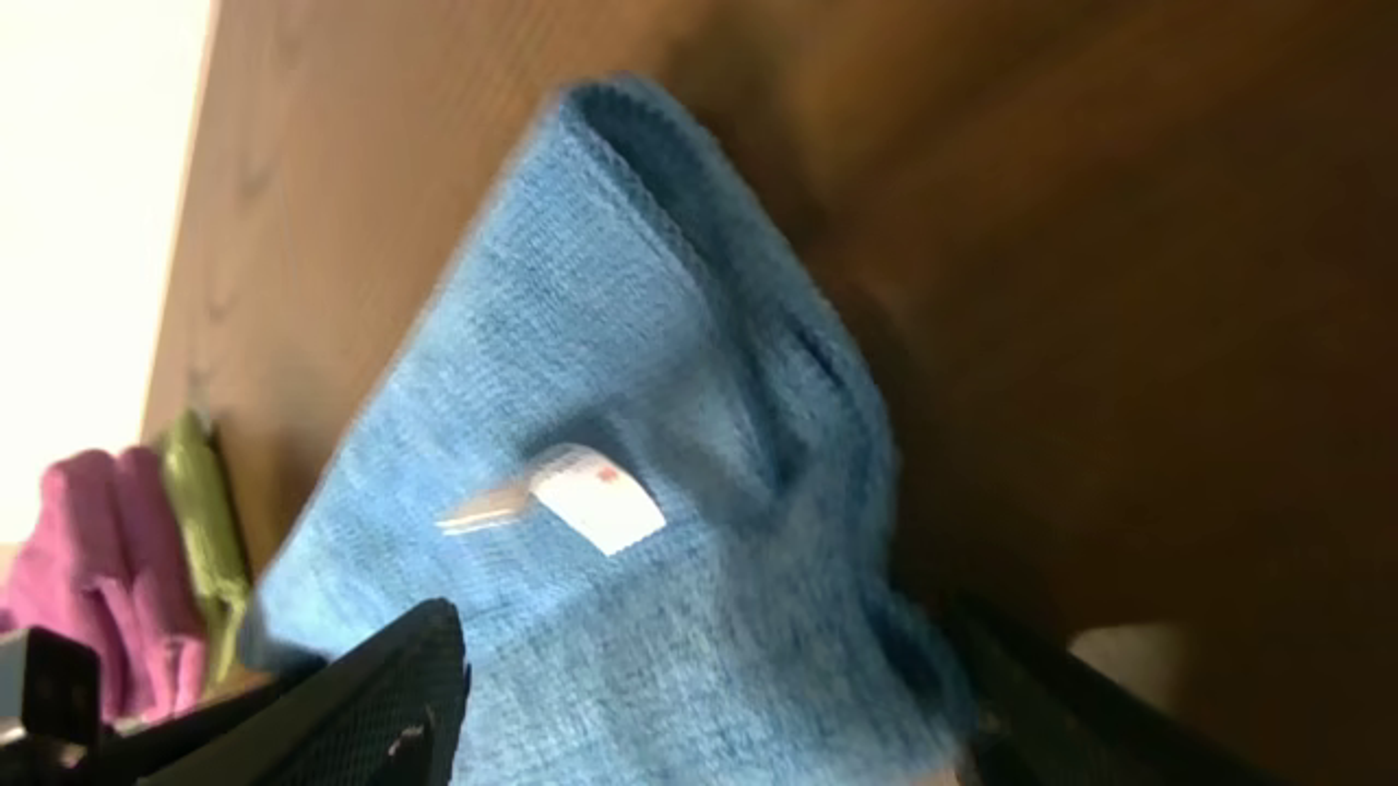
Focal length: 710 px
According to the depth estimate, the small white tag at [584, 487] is 0.13 m from the camera.
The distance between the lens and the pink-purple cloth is 0.37 m.
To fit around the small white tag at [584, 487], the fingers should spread 0.02 m.
